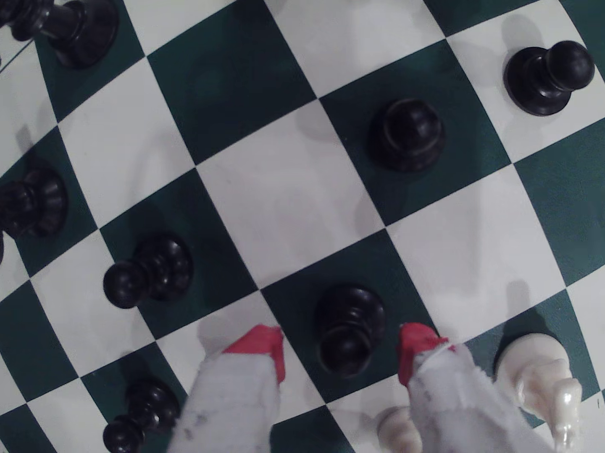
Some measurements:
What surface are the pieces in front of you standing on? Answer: A green and white chessboard
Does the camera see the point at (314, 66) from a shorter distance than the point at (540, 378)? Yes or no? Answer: No.
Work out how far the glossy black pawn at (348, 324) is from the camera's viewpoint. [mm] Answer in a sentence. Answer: The distance from the camera to the glossy black pawn at (348, 324) is 108 millimetres.
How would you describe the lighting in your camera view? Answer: Dim and fairly even
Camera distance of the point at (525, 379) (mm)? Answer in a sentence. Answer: The image puts the point at (525, 379) at a depth of 113 millimetres.
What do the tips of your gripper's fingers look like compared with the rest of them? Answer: The tips are red, while the rest of the fingers is whitish grey.
